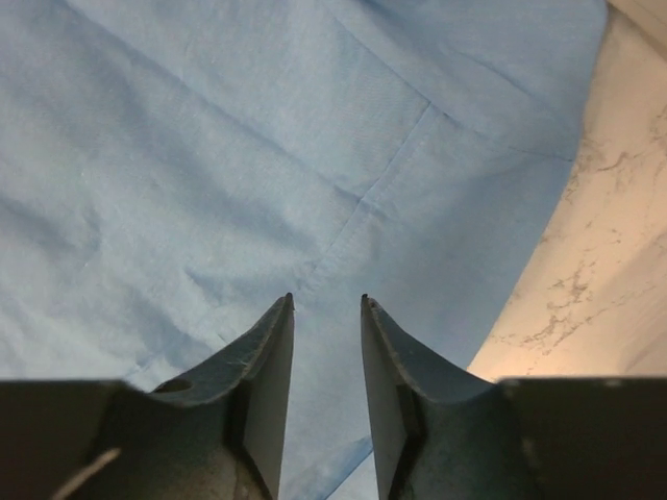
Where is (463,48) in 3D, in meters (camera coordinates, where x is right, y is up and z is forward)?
(0.060, 0.093, 0.185)

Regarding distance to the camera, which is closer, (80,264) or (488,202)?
(488,202)

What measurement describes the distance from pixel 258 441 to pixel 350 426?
193 mm

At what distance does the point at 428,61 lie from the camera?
188mm

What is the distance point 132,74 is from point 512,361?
0.254 metres

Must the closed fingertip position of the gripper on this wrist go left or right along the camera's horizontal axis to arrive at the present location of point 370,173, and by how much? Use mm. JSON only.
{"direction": "right", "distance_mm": 22}

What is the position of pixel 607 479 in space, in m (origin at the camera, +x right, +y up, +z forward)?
(0.020, -0.017, 0.029)

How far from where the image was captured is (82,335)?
0.252 meters

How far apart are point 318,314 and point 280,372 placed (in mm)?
120

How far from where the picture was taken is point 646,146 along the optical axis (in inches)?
7.45

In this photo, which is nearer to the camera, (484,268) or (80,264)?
(484,268)

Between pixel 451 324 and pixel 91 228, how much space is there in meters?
0.210

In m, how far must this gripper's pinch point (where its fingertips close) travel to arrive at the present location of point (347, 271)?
0.075

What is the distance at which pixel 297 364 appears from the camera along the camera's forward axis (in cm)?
24.3

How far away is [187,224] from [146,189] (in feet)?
0.093

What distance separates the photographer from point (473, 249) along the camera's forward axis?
0.696ft

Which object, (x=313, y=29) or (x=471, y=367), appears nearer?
(x=313, y=29)

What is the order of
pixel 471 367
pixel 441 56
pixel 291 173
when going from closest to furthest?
pixel 441 56 → pixel 291 173 → pixel 471 367

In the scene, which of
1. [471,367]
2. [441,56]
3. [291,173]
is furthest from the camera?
[471,367]

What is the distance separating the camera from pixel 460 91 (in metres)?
0.190

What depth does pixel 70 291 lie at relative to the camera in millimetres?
243

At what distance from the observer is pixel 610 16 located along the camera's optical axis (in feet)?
0.574

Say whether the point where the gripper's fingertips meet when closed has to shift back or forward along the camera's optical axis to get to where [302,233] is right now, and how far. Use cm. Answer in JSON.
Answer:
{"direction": "forward", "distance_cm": 6.9}

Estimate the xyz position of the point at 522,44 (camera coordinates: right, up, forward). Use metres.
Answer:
(0.086, 0.093, 0.182)

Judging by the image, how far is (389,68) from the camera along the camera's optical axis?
0.624 feet

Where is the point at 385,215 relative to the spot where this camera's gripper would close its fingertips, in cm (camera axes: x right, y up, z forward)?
(3.0, 3.9, 6.2)

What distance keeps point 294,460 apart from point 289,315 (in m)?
0.176
